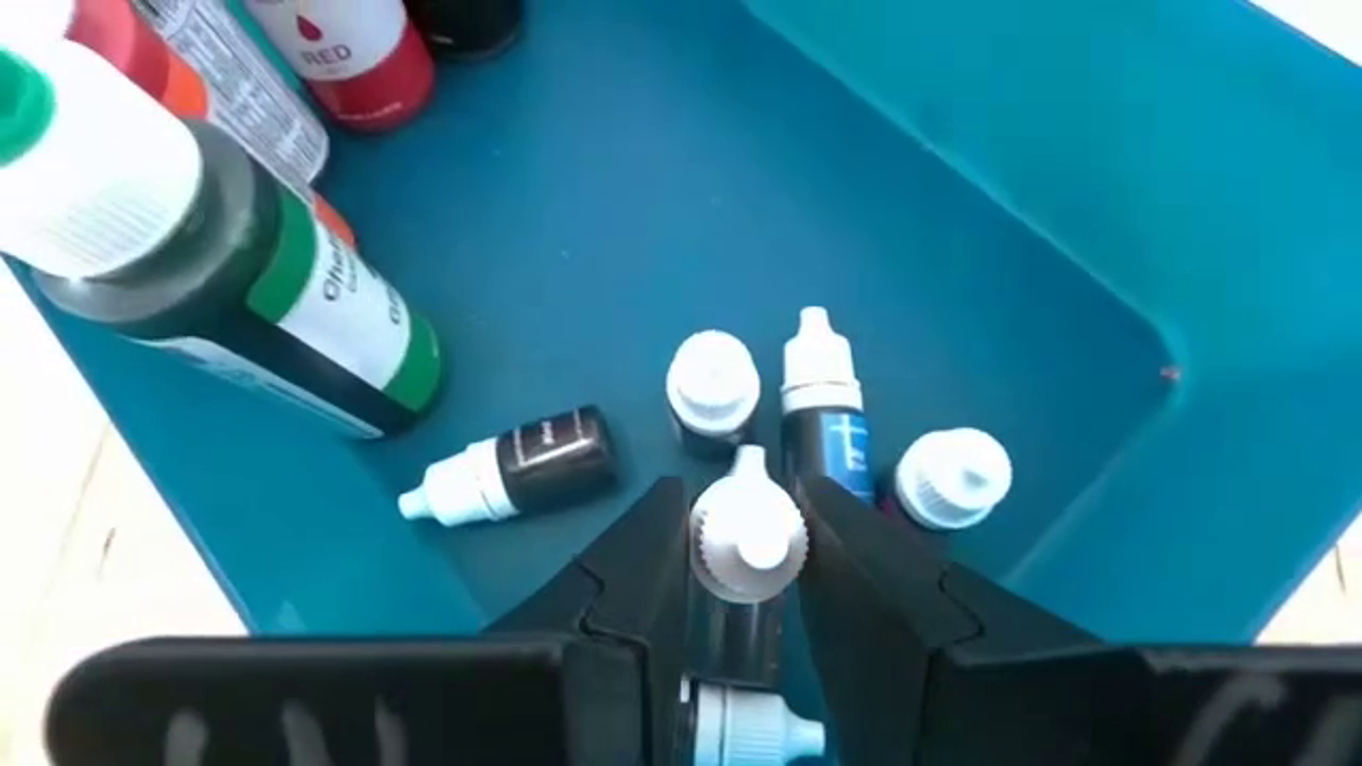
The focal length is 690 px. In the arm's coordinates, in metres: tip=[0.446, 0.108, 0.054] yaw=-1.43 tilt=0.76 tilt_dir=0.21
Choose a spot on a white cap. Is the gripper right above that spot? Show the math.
White cap: pixel (952, 475)
Where the gripper would land: (749, 509)
Offset right in the picture ≈ 0.034 m
Offset up in the picture ≈ 0.007 m
Picture right, in the arm's axes = (cos(yaw), sin(yaw)) = (cos(-1.43), sin(-1.43)) = (0.140, -0.990)
Picture up, in the arm's axes = (-sin(yaw), cos(yaw)) = (0.990, 0.140)
Move = offset right × picture right + offset up × picture up = 0.034 × (0.140, -0.990) + 0.007 × (0.990, 0.140) = (0.012, -0.033) m
New position = tip + move = (0.446, 0.108) + (0.012, -0.033) = (0.458, 0.075) m
Length of the move = √(0.012² + (-0.033)²) = 0.035 m
Lined up (within 0.02 m)? 0.035 ≥ 0.02, so no
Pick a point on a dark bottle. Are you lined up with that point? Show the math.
Dark bottle: pixel (537, 469)
Where the gripper would land: (749, 509)
Offset right in the picture ≈ -0.044 m
Offset up in the picture ≈ 0.016 m
Picture right, in the arm's axes = (cos(yaw), sin(yaw)) = (cos(-1.43), sin(-1.43)) = (0.140, -0.990)
Picture up, in the arm's axes = (-sin(yaw), cos(yaw)) = (0.990, 0.140)
Move = offset right × picture right + offset up × picture up = -0.044 × (0.140, -0.990) + 0.016 × (0.990, 0.140) = (0.010, 0.046) m
New position = tip + move = (0.446, 0.108) + (0.010, 0.046) = (0.456, 0.154) m
Length of the move = √(0.010² + 0.046²) = 0.047 m
Lined up (within 0.02 m)? 0.047 ≥ 0.02, so no
